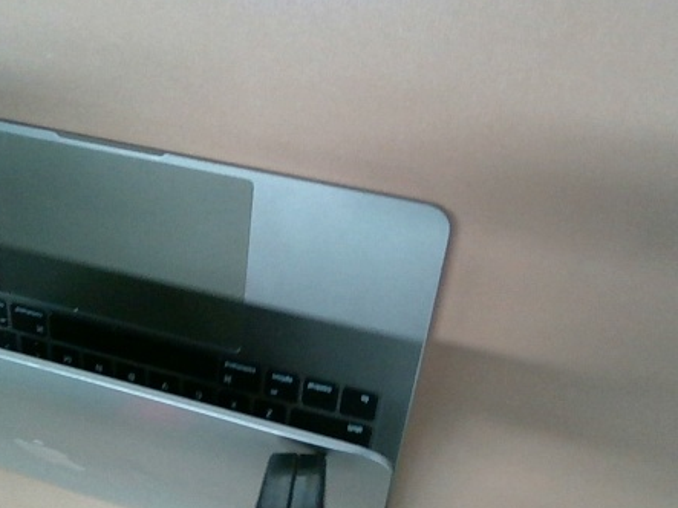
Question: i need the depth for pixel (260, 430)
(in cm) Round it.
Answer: 16 cm

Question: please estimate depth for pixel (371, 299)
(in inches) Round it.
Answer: 10 in

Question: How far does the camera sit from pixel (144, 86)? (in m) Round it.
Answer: 0.26 m

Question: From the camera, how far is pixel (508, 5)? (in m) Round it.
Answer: 0.22 m

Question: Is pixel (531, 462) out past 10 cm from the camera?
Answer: Yes

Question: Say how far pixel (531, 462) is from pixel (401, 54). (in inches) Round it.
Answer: 8 in

